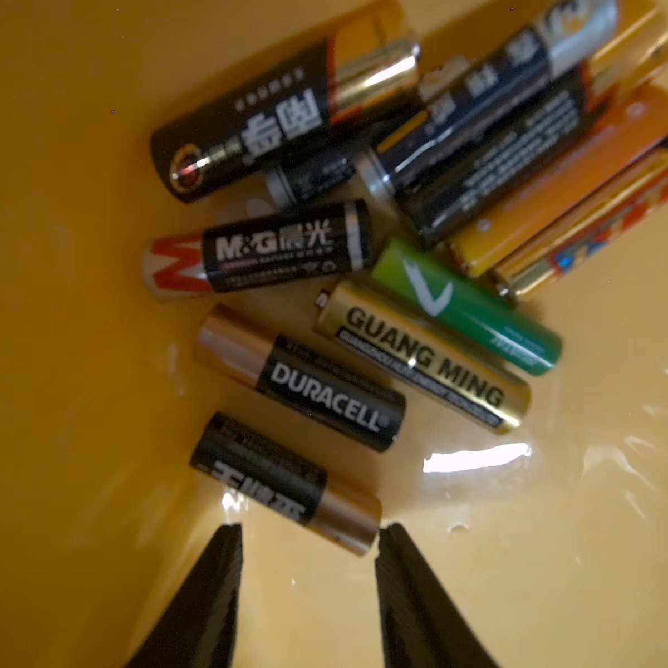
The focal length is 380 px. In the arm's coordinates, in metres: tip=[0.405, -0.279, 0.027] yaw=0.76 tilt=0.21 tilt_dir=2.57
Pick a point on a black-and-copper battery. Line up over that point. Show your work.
Black-and-copper battery: at (286, 482)
Where the gripper would land: (312, 539)
Error right in the picture ≈ -0.006 m
Error up in the picture ≈ 0.017 m
Picture right, in the arm's axes = (cos(yaw), sin(yaw)) = (cos(0.76), sin(0.76)) = (0.725, 0.689)
Picture up, in the arm's axes = (-sin(yaw), cos(yaw)) = (-0.689, 0.725)
Move = error right · picture right + error up · picture up = -0.006 · (0.725, 0.689) + 0.017 · (-0.689, 0.725) = (-0.016, 0.008) m
Target = tip + move = (0.405, -0.279) + (-0.016, 0.008) = (0.389, -0.271) m
Length of the move = √((-0.016)² + 0.008²) = 0.018 m
Lined up already (within 0.02 m)? 0.018 < 0.02, so yes
